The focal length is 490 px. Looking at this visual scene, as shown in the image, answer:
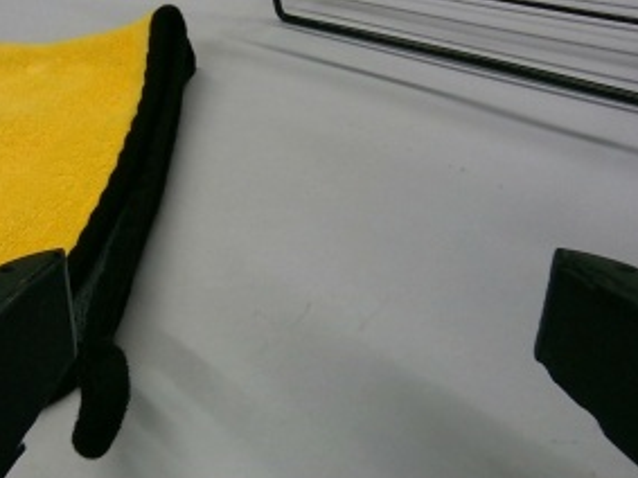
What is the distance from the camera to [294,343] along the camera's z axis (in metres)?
0.153

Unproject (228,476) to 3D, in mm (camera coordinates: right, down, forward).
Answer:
(-24, 64, 130)

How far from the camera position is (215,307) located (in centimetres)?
16.3

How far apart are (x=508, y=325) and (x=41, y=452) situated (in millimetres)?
144

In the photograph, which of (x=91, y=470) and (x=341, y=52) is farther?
(x=341, y=52)

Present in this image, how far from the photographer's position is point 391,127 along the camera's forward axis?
0.692 ft

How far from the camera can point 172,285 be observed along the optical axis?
17.0 centimetres

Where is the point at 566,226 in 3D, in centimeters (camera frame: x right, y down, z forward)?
(8.1, -0.4, 17.3)

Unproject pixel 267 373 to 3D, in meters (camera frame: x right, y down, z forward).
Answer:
(-0.016, 0.041, 0.148)

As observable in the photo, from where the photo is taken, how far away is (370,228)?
0.179 meters

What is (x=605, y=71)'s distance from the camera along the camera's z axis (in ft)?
0.720

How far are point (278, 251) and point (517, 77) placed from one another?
0.439 ft

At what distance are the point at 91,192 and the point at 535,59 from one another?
0.202 m

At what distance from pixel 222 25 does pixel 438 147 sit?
0.517 ft

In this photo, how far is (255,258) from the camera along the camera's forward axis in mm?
175

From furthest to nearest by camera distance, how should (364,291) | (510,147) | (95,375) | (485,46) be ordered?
(485,46), (510,147), (364,291), (95,375)

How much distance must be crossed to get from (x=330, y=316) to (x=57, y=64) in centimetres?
19.9

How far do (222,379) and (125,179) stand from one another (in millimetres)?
91

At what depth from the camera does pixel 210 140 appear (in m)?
0.217

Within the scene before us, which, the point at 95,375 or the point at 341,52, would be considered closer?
the point at 95,375

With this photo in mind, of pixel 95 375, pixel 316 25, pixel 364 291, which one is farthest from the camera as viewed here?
pixel 316 25

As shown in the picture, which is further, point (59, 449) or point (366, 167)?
point (366, 167)

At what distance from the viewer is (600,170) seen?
18.7 cm
